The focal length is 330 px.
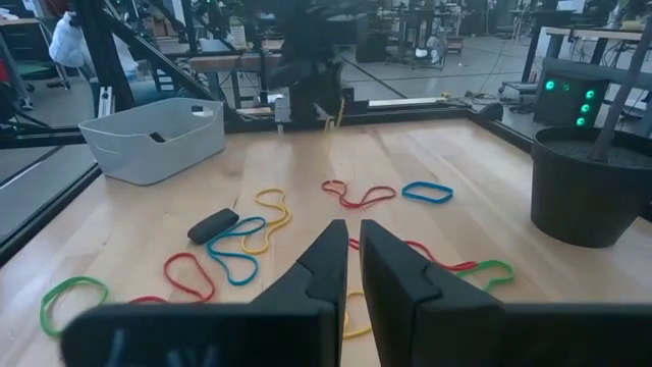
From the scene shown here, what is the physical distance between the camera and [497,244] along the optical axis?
350mm

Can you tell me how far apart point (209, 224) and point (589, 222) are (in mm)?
395

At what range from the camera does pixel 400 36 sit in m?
4.592

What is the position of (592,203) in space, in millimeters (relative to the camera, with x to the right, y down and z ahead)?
(256, 21, 313)

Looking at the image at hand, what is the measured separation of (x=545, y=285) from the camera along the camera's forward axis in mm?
296

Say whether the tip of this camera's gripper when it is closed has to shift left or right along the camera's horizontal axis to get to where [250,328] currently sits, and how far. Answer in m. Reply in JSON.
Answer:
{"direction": "left", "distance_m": 0.018}

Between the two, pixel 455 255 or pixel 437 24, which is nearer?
pixel 455 255

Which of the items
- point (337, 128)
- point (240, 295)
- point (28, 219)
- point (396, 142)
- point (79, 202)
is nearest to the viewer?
point (240, 295)

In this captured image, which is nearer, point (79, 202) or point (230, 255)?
point (230, 255)

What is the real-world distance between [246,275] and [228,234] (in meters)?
0.071

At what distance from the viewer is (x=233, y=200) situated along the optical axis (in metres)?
0.446

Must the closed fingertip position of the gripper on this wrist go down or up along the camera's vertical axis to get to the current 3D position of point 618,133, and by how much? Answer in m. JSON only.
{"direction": "up", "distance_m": 0.072}

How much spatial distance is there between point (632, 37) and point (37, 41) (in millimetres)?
5904

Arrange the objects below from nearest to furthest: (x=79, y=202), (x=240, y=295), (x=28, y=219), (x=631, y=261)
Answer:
(x=240, y=295) < (x=631, y=261) < (x=28, y=219) < (x=79, y=202)

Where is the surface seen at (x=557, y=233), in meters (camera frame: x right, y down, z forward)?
(0.249, 0.056, 0.352)

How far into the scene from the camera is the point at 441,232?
1.217 ft

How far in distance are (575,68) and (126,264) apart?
3.975 metres

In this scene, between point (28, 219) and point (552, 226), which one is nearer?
point (552, 226)

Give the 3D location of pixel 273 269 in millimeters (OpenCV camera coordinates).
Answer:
(-51, 86, 324)

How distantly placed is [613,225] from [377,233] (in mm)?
356

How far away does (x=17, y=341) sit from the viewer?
0.256m

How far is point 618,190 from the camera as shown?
0.972ft

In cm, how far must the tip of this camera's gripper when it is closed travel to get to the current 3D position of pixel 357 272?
22.1

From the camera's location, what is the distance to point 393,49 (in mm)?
4639

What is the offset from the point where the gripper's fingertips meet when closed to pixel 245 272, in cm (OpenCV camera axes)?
(-8.9, 7.0, 21.1)

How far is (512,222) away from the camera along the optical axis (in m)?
0.384

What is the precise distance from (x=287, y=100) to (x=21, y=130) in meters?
0.526
